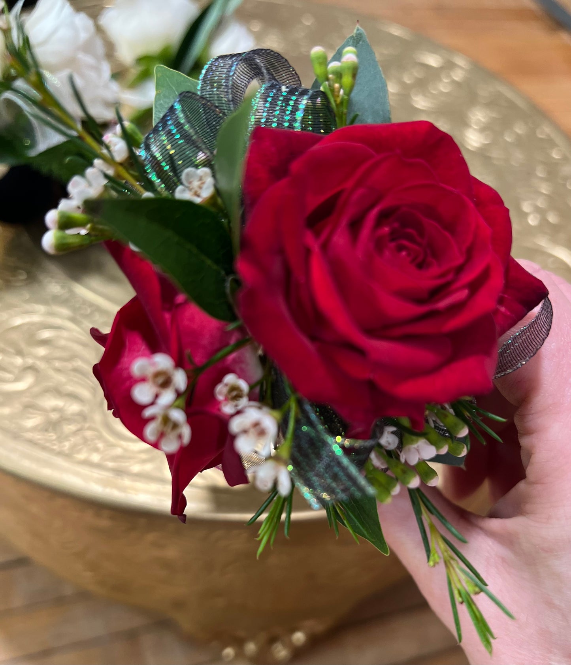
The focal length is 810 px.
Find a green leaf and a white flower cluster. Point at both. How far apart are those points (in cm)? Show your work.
Green leaf: at (232, 165), depth ≈ 13.9 cm
White flower cluster: at (85, 189), depth ≈ 15.3 cm
Difference across the image ≈ 2.9 cm
Depth difference = 15.3 - 13.9 = 1.4 cm
Straight-line distance = √(difference across the image² + depth difference²) = √(2.9² + 1.4²) = 3.2 cm
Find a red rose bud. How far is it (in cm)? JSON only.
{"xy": [377, 268], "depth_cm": 13.8}
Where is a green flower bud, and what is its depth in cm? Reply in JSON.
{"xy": [65, 241], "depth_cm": 15.1}
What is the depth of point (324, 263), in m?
0.132
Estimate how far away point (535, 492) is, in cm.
21.4
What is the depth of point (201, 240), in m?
0.144
